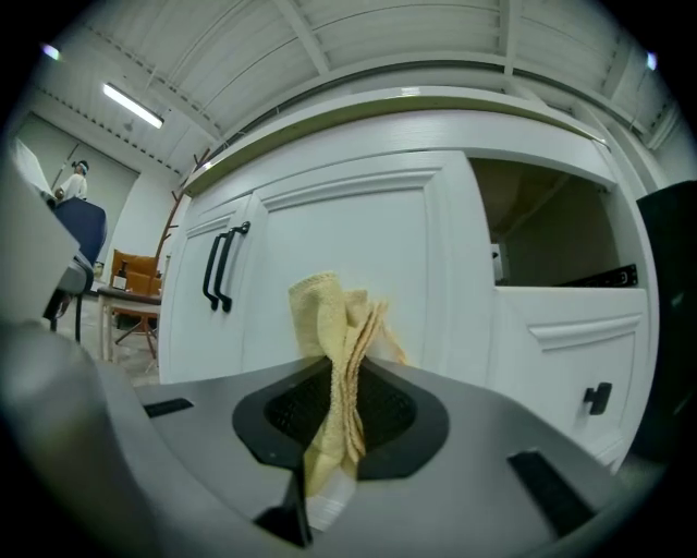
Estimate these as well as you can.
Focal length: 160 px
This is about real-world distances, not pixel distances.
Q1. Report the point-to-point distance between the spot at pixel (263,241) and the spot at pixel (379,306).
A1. ~17 cm

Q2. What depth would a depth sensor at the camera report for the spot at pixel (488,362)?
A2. ~9 cm

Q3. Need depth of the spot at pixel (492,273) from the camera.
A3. ~11 cm

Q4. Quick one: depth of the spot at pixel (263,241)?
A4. ~19 cm

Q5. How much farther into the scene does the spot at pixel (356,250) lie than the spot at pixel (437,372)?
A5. ~4 cm

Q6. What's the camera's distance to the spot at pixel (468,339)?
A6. ~10 cm

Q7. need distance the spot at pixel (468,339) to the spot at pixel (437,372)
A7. ~3 cm

